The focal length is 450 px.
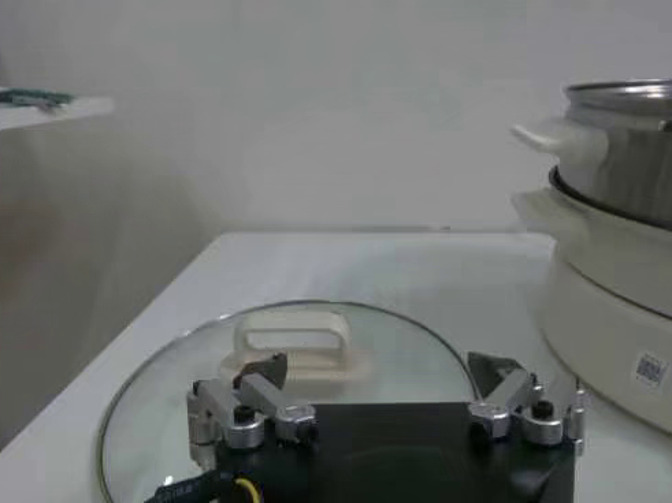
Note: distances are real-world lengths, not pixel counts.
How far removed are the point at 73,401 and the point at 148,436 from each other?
90 millimetres

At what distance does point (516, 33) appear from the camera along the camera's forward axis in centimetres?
56.5

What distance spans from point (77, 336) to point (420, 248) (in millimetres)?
653

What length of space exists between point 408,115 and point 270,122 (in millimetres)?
196

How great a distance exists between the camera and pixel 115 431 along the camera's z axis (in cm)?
32.7

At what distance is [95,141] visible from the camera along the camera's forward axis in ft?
2.259

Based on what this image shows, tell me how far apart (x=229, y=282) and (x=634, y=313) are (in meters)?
0.420

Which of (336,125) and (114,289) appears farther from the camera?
(114,289)

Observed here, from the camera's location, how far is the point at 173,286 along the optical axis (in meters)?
0.546

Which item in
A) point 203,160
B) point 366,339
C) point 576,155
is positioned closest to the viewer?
point 576,155

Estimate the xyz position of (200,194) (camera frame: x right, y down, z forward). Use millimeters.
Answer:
(-208, -87, 703)

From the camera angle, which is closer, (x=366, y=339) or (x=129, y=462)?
(x=129, y=462)

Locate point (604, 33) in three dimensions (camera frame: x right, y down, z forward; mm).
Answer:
(340, -276, 552)

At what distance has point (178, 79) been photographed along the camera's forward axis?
0.639m

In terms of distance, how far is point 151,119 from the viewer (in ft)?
2.183

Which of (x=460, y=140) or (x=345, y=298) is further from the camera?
(x=460, y=140)

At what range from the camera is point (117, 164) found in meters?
0.700

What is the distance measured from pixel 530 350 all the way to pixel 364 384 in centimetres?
15.6

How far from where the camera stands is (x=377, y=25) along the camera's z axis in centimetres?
58.2

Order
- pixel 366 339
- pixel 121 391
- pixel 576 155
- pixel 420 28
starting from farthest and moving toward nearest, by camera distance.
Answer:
pixel 420 28 > pixel 366 339 > pixel 121 391 > pixel 576 155

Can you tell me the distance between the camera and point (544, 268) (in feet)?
1.784

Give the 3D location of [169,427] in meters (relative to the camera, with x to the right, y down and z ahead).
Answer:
(-0.121, 0.128, 0.331)

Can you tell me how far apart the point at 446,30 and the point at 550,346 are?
0.414 m
